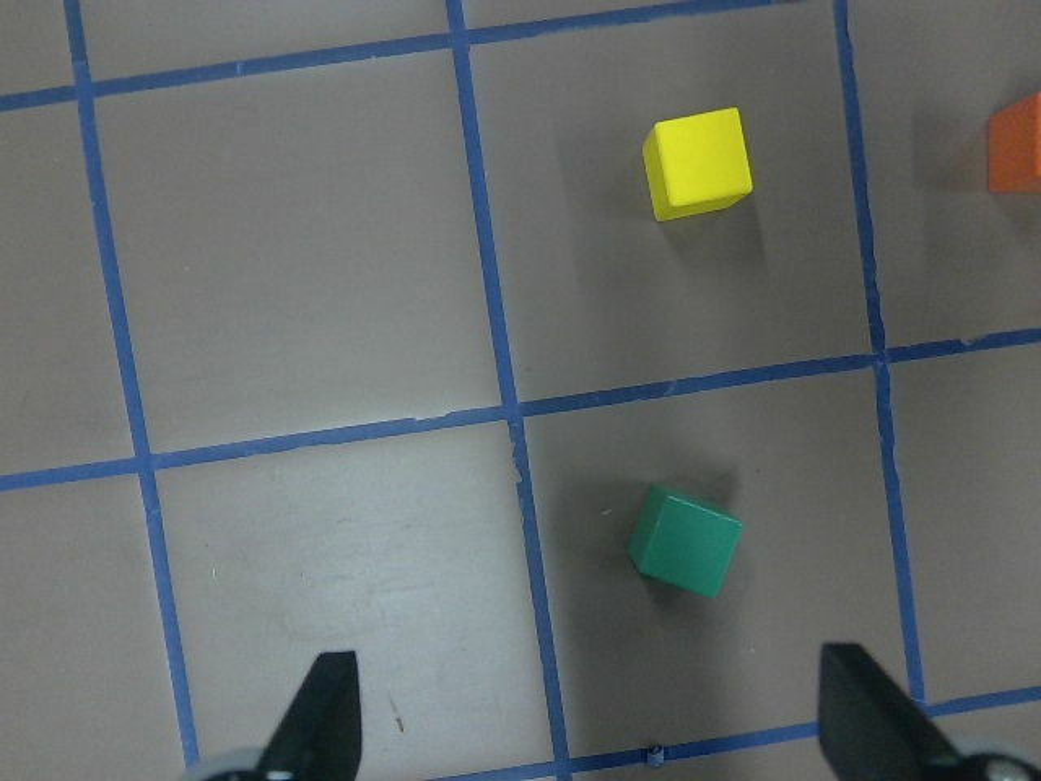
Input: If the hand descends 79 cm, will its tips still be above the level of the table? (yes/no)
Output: no
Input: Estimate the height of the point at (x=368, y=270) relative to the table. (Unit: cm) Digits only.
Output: 0.0
